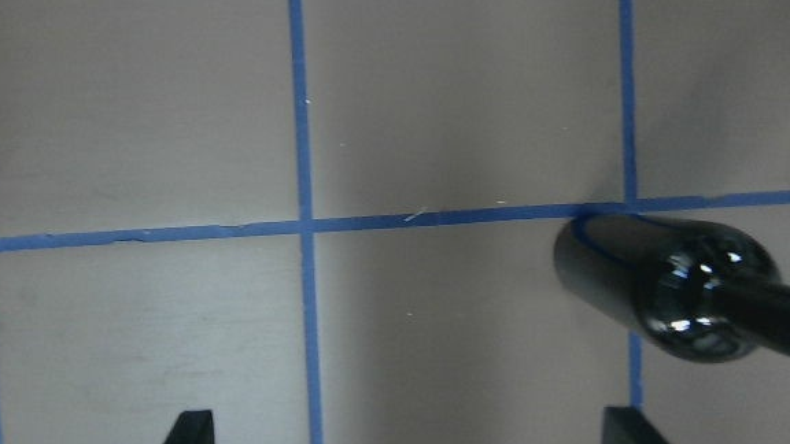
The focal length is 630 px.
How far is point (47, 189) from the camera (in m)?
0.471
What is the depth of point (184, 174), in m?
0.471
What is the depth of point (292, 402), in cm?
47.7
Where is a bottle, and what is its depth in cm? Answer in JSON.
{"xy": [694, 285], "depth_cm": 30.5}
